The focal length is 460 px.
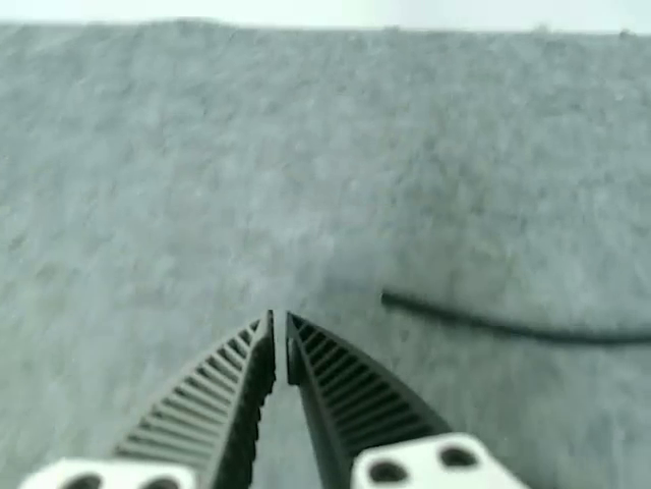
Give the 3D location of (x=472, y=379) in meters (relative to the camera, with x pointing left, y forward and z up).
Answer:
(-0.060, 0.187, -0.054)

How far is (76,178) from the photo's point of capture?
0.802 ft

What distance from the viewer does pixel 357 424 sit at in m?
0.086

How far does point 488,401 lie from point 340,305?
71 millimetres

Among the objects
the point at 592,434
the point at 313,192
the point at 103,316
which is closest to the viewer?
the point at 592,434

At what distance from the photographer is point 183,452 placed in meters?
0.079

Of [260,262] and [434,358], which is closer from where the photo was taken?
[434,358]

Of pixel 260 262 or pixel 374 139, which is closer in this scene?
pixel 260 262

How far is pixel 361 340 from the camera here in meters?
0.197

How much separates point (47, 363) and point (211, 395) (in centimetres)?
14.5

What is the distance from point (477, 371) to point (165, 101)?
0.716ft

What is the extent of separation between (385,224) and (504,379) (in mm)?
85

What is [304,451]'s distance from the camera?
172mm

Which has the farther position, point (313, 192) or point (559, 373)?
point (313, 192)

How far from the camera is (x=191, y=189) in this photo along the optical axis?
23.7cm

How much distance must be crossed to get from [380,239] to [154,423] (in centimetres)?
15.0

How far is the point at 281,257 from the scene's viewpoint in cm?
21.6

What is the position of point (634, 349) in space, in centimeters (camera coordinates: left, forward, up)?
(-12.8, 18.9, -4.3)

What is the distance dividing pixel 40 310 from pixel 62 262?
0.024 metres

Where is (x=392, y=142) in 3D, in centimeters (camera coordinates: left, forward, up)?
(-3.7, 24.6, 5.6)

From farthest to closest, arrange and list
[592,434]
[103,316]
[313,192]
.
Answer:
1. [313,192]
2. [103,316]
3. [592,434]

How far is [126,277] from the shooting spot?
0.709 feet

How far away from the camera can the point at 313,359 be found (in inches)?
4.16
